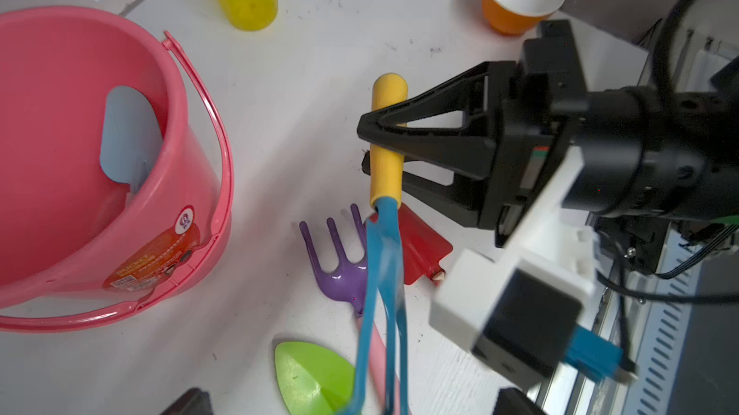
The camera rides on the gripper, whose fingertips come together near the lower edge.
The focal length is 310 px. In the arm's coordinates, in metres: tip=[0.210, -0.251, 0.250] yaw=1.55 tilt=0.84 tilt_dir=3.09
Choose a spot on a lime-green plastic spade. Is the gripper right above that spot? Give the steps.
Lime-green plastic spade: at (315, 376)
Where the gripper would land: (347, 369)
Offset right in the image ≈ -0.033 m
Offset up in the image ≈ -0.006 m
Image right, in the arm's axes = (cos(yaw), sin(yaw)) = (cos(1.55), sin(1.55)) = (0.021, 1.000)
Image up, in the arm's axes = (-sin(yaw), cos(yaw)) = (-1.000, 0.021)
Move = offset right × image right + offset up × image up = -0.033 × (0.021, 1.000) + (-0.006) × (-1.000, 0.021) = (0.005, -0.033) m
Goal = tip + move = (0.210, -0.251) + (0.005, -0.033) = (0.215, -0.284) m
Length of the move = √(0.005² + (-0.033)²) = 0.033 m
Lined up (within 0.02 m)? 0.033 ≥ 0.02, so no
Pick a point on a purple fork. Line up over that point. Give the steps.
Purple fork: at (342, 284)
Where the gripper would land: (347, 369)
Offset right in the image ≈ -0.007 m
Offset up in the image ≈ 0.081 m
Image right, in the arm's axes = (cos(yaw), sin(yaw)) = (cos(1.55), sin(1.55)) = (0.021, 1.000)
Image up, in the arm's axes = (-sin(yaw), cos(yaw)) = (-1.000, 0.021)
Move = offset right × image right + offset up × image up = -0.007 × (0.021, 1.000) + 0.081 × (-1.000, 0.021) = (-0.081, -0.005) m
Goal = tip + move = (0.210, -0.251) + (-0.081, -0.005) = (0.129, -0.256) m
Length of the move = √((-0.081)² + (-0.005)²) = 0.081 m
Already lined up (within 0.02 m)? 0.081 ≥ 0.02, so no
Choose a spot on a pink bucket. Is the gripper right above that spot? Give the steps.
Pink bucket: at (32, 227)
Where the gripper would land: (347, 369)
Offset right in the image ≈ -0.291 m
Offset up in the image ≈ 0.116 m
Image right, in the arm's axes = (cos(yaw), sin(yaw)) = (cos(1.55), sin(1.55)) = (0.021, 1.000)
Image up, in the arm's axes = (-sin(yaw), cos(yaw)) = (-1.000, 0.021)
Move = offset right × image right + offset up × image up = -0.291 × (0.021, 1.000) + 0.116 × (-1.000, 0.021) = (-0.122, -0.289) m
Goal = tip + move = (0.210, -0.251) + (-0.122, -0.289) = (0.088, -0.540) m
Length of the move = √((-0.122)² + (-0.289)²) = 0.314 m
Lined up (within 0.02 m)? 0.314 ≥ 0.02, so no
